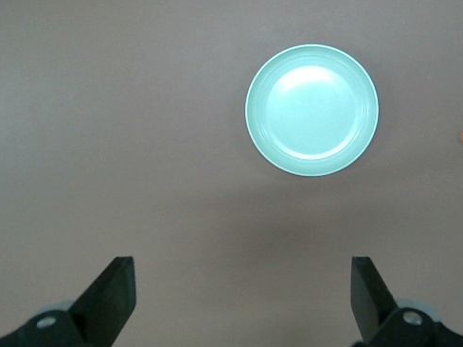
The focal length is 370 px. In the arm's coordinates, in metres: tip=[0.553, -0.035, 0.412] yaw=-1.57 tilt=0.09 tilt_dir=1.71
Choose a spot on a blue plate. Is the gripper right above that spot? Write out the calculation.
Blue plate: at (311, 105)
Going straight down, the gripper lands at: (283, 139)
Gap right in the picture ≈ 0.044 m
Gap up in the picture ≈ 0.052 m
Picture right, in the arm's axes = (cos(yaw), sin(yaw)) = (cos(-1.57), sin(-1.57)) = (0.001, -1.000)
Picture up, in the arm's axes = (-sin(yaw), cos(yaw)) = (1.000, 0.001)
Move = gap right × picture right + gap up × picture up = 0.044 × (0.001, -1.000) + 0.052 × (1.000, 0.001) = (0.052, -0.044) m
Goal = tip + move = (0.553, -0.035) + (0.052, -0.044) = (0.605, -0.079) m
Distance to move = √(0.052² + (-0.044)²) = 0.068 m
Lined up (within 0.02 m)? 0.068 ≥ 0.02, so no
